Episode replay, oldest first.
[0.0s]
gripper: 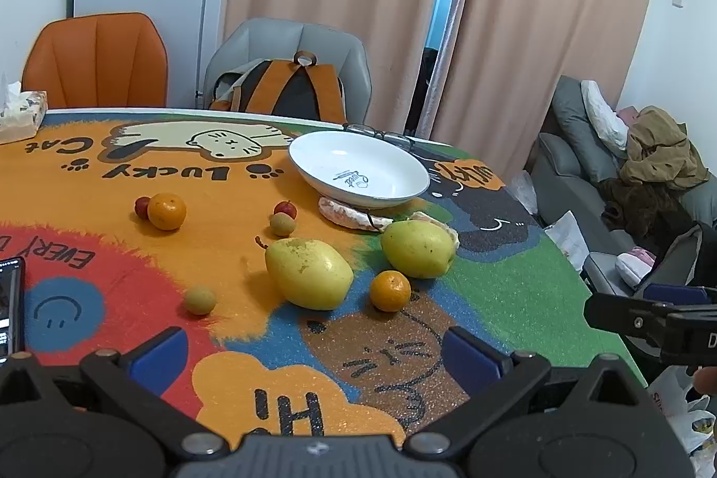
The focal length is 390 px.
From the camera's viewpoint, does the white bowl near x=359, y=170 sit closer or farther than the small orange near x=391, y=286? farther
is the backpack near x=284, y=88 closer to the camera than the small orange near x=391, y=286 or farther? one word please farther
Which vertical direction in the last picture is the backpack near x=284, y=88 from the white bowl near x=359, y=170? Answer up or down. up
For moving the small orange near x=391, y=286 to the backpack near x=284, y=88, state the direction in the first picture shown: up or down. up
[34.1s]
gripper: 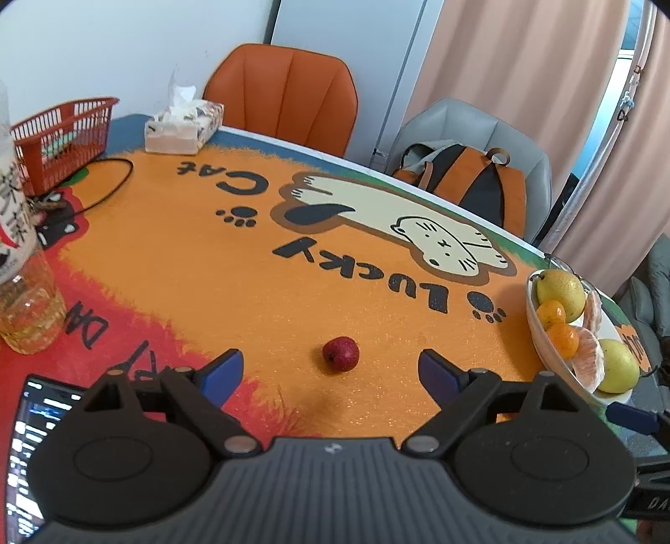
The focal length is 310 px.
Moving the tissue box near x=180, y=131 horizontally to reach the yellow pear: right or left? right
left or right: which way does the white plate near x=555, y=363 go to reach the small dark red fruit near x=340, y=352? left
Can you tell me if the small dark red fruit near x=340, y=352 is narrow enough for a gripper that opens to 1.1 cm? no
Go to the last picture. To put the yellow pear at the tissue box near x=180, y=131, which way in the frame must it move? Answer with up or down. up
